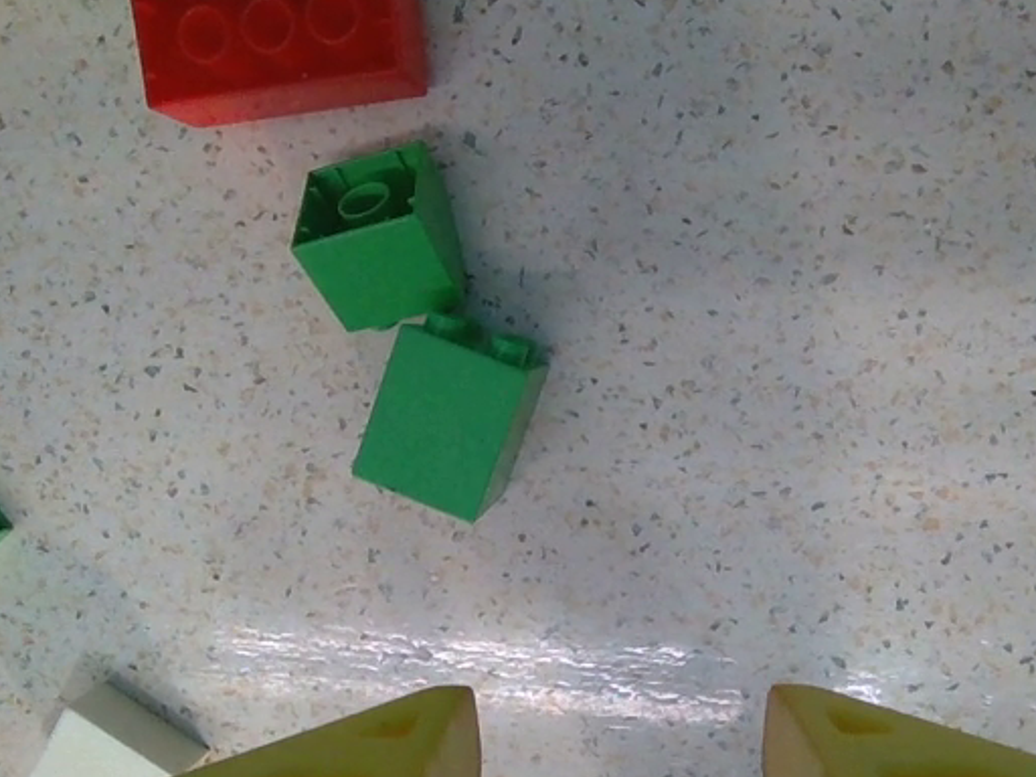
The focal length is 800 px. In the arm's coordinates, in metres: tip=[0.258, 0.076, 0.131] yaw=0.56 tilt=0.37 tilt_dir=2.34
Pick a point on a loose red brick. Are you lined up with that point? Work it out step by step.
Loose red brick: pixel (278, 29)
Going straight down, the gripper lands at: (653, 514)
Gap right in the image ~ -0.087 m
Gap up in the image ~ 0.119 m
Image right, in the arm's axes = (cos(yaw), sin(yaw)) = (cos(0.56), sin(0.56)) = (0.847, 0.531)
Image up, in the arm's axes = (-sin(yaw), cos(yaw)) = (-0.531, 0.847)
Move = gap right * image right + gap up * image up = -0.087 * (0.847, 0.531) + 0.119 * (-0.531, 0.847) = (-0.137, 0.055) m
Goal = tip + move = (0.258, 0.076) + (-0.137, 0.055) = (0.121, 0.131) m
Distance to move = sqrt((-0.137)**2 + 0.055**2) = 0.148 m
Lined up (within 0.02 m)? 0.148 >= 0.02, so no
